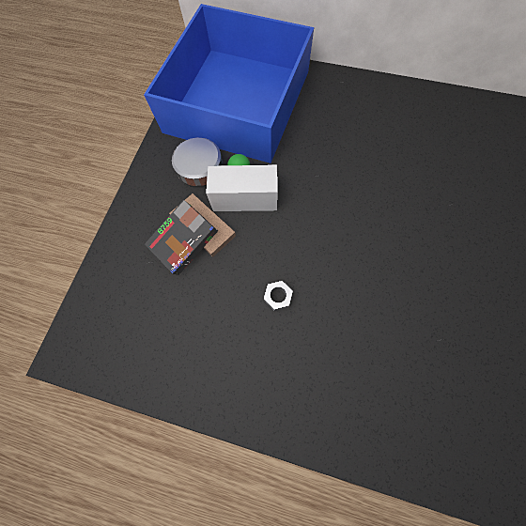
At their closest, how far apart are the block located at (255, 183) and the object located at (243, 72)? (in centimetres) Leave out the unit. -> 4.8
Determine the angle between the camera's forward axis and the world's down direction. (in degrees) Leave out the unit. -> 18
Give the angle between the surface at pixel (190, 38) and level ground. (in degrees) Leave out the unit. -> 90
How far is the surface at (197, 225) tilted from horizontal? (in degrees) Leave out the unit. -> 14
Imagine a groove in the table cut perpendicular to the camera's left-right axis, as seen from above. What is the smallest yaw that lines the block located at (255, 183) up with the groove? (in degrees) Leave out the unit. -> 86
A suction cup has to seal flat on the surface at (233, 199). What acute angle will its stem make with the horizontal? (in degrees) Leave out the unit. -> 0
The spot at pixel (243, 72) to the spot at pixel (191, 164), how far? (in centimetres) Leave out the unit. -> 26.4
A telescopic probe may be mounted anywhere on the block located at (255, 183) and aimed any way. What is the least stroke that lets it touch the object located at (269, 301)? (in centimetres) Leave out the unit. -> 12.9
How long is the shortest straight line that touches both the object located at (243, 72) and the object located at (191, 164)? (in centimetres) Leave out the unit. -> 0.9
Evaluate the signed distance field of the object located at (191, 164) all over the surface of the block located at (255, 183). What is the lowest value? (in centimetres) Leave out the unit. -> 0.5
